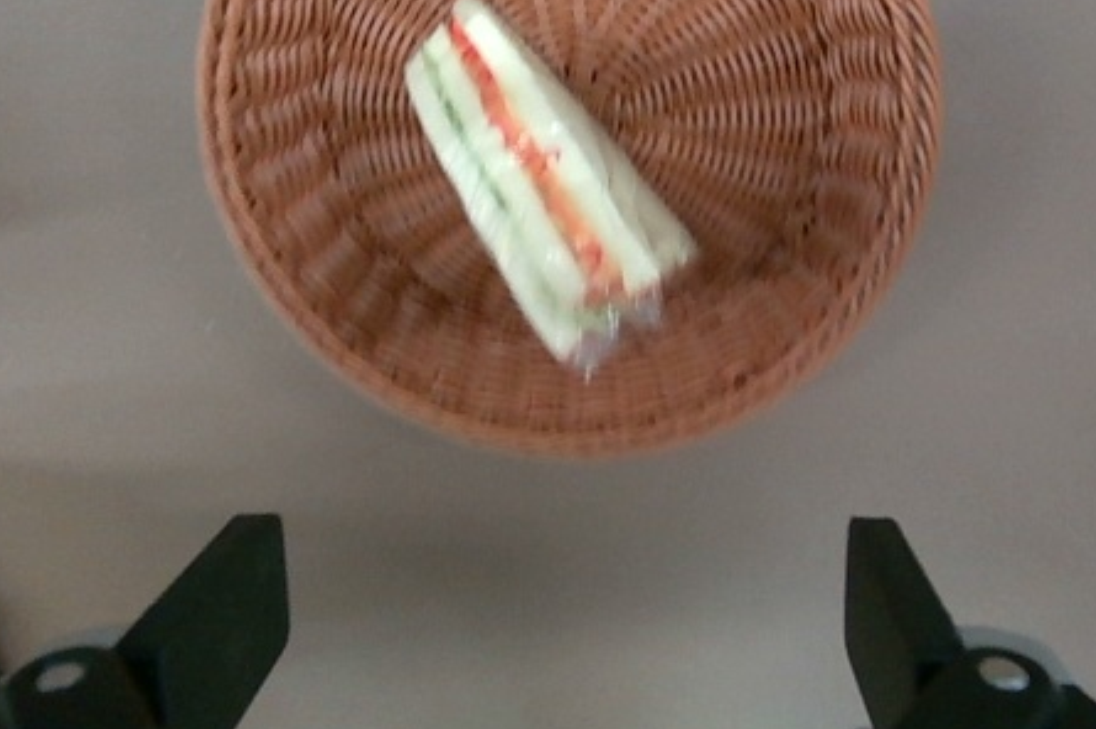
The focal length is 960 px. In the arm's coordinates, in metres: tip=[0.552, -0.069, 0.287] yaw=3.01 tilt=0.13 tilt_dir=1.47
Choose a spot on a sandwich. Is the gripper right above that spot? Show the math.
Sandwich: pixel (540, 178)
Spot straight below the gripper: (603, 233)
Error right in the image: about -0.023 m
Error up in the image: about 0.013 m
Image right, in the arm's axes = (cos(yaw), sin(yaw)) = (cos(3.01), sin(3.01)) = (-0.991, 0.131)
Image up, in the arm's axes = (-sin(yaw), cos(yaw)) = (-0.131, -0.991)
Move = error right * image right + error up * image up = -0.023 * (-0.991, 0.131) + 0.013 * (-0.131, -0.991) = (0.021, -0.016) m
New position = tip + move = (0.552, -0.069) + (0.021, -0.016) = (0.573, -0.085) m
Distance to move = sqrt(0.021^2 + (-0.016)^2) = 0.026 m
Lined up (within 0.02 m)? 0.026 >= 0.02, so no
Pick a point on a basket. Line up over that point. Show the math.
Basket: pixel (294, 262)
Spot straight below the gripper: (603, 233)
Error right in the image: about -0.133 m
Error up in the image: about -0.034 m
Image right, in the arm's axes = (cos(yaw), sin(yaw)) = (cos(3.01), sin(3.01)) = (-0.991, 0.131)
Image up, in the arm's axes = (-sin(yaw), cos(yaw)) = (-0.131, -0.991)
Move = error right * image right + error up * image up = -0.133 * (-0.991, 0.131) + (-0.034) * (-0.131, -0.991) = (0.136, 0.016) m
New position = tip + move = (0.552, -0.069) + (0.136, 0.016) = (0.688, -0.053) m
Distance to move = sqrt(0.136^2 + 0.016^2) = 0.137 m
Lined up already (within 0.02 m)? 0.137 >= 0.02, so no
